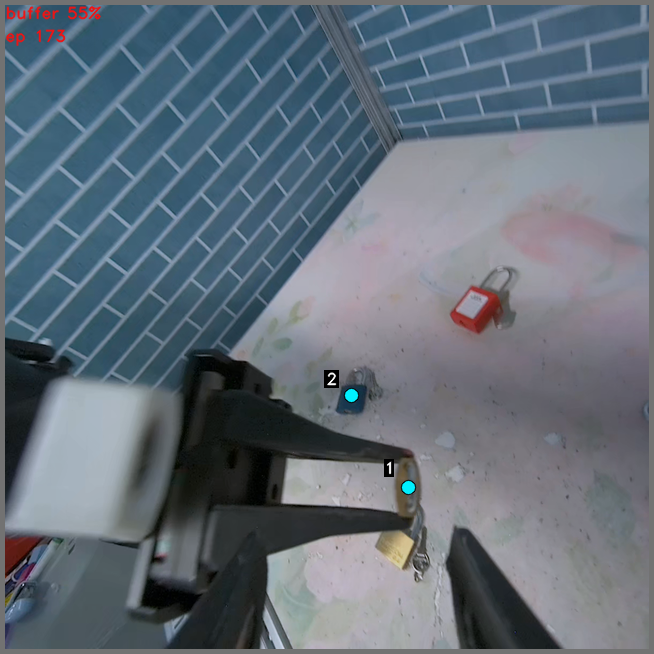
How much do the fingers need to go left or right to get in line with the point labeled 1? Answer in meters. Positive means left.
-0.024
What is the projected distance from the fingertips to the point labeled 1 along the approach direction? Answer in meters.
0.042
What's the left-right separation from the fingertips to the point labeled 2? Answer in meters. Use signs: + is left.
-0.005
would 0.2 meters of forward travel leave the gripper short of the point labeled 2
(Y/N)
Y.
